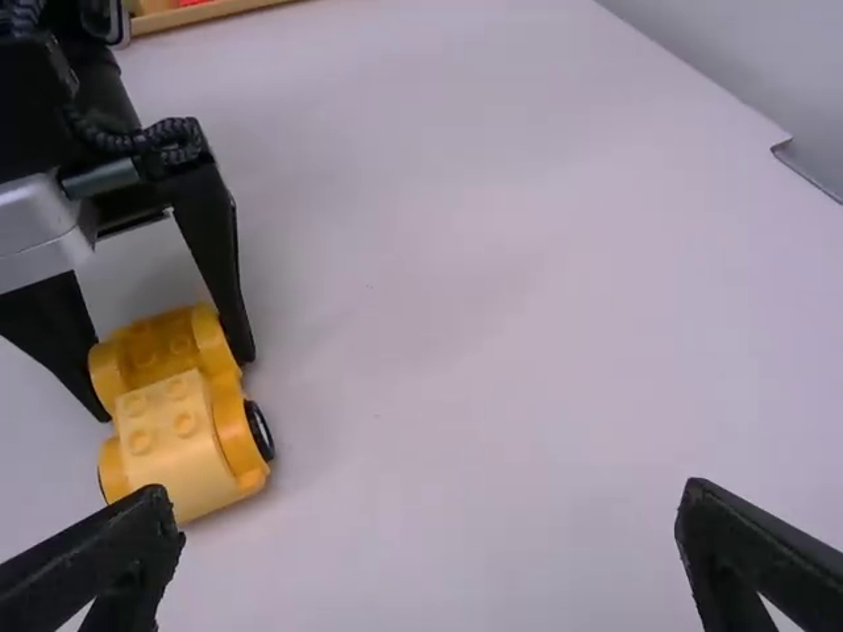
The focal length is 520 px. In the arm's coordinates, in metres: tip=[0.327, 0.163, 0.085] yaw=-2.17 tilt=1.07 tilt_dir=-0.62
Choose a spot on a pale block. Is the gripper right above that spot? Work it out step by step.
Pale block: at (177, 436)
Spot straight below the gripper: (416, 601)
Offset right in the picture ≈ -0.089 m
Offset up in the picture ≈ 0.048 m
Picture right, in the arm's axes = (cos(yaw), sin(yaw)) = (cos(-2.17), sin(-2.17)) = (-0.564, -0.826)
Picture up, in the arm's axes = (-sin(yaw), cos(yaw)) = (0.826, -0.564)
Move = offset right · picture right + offset up · picture up = -0.089 · (-0.564, -0.826) + 0.048 · (0.826, -0.564) = (0.090, 0.046) m
New position = tip + move = (0.327, 0.163) + (0.090, 0.046) = (0.417, 0.209) m
Length of the move = √(0.090² + 0.046²) = 0.101 m
Lined up (within 0.02 m)? 0.101 ≥ 0.02, so no
